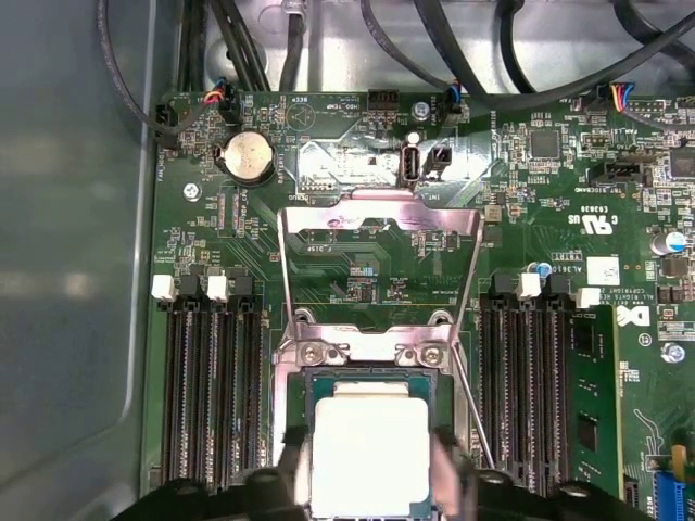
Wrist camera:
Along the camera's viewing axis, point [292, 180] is 0.18 meters out.
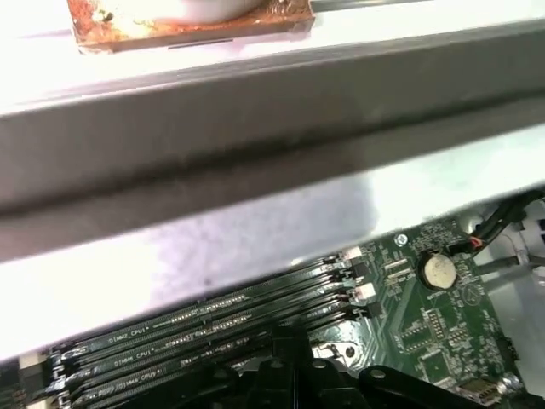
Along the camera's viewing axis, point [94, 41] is 0.20 meters out.
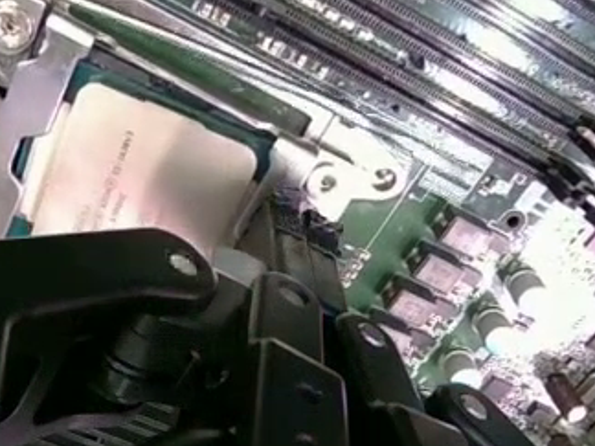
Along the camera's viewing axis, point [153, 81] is 0.14 meters out.
